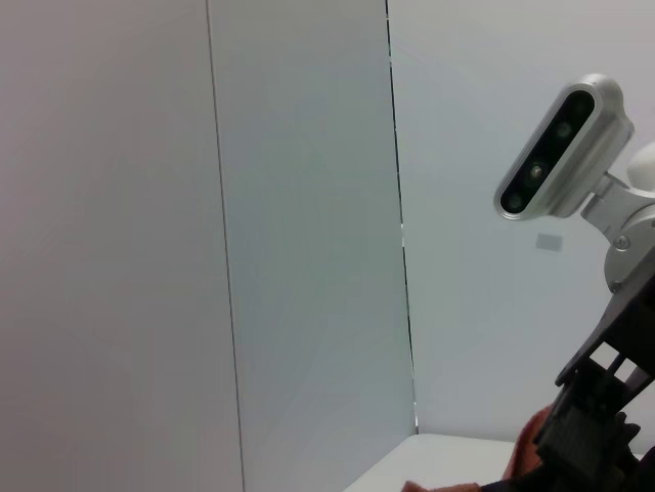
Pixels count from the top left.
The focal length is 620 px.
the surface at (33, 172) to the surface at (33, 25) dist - 9.4 centimetres.
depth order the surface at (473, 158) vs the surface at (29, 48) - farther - The surface at (473, 158).
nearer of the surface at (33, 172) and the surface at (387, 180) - The surface at (33, 172).
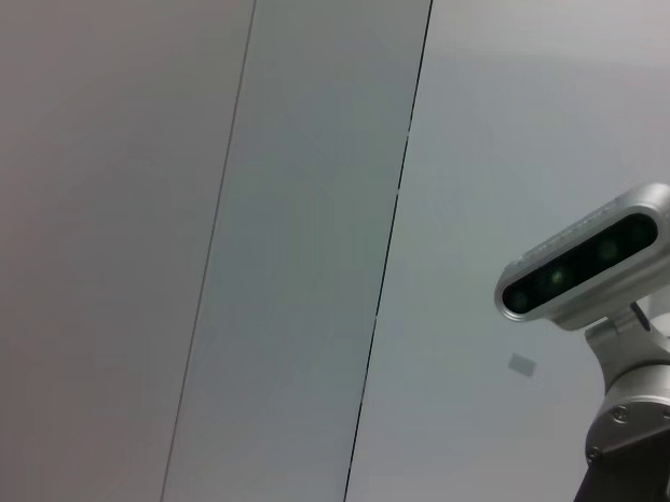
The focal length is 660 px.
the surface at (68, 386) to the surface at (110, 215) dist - 11.1 centimetres.
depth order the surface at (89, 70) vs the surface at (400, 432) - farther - The surface at (400, 432).
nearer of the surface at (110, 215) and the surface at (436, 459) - The surface at (110, 215).
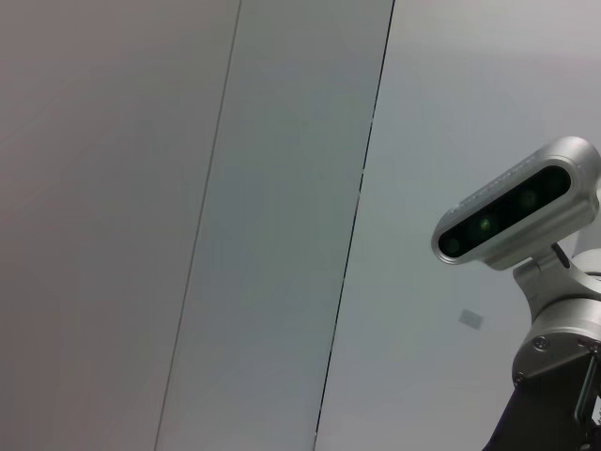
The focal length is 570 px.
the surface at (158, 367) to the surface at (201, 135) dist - 21.2 centimetres.
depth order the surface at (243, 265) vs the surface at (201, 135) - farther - The surface at (243, 265).
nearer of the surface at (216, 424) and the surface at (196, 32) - The surface at (196, 32).
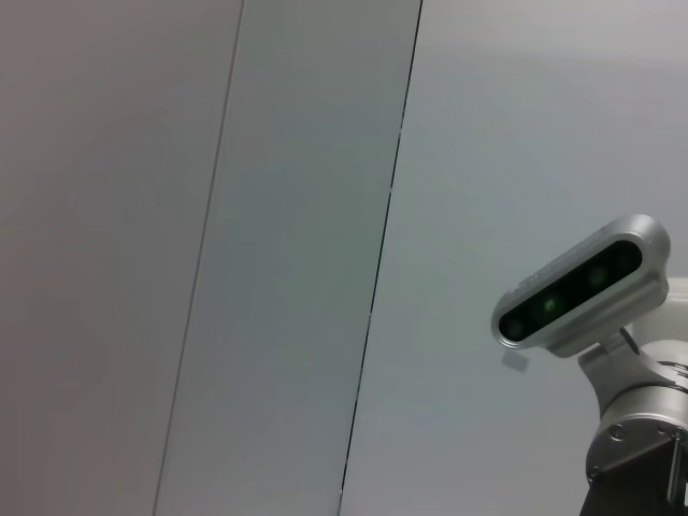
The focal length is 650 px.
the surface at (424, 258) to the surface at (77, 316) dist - 52.5 centimetres.
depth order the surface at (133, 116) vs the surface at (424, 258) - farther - The surface at (424, 258).
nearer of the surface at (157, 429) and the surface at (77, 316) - The surface at (77, 316).
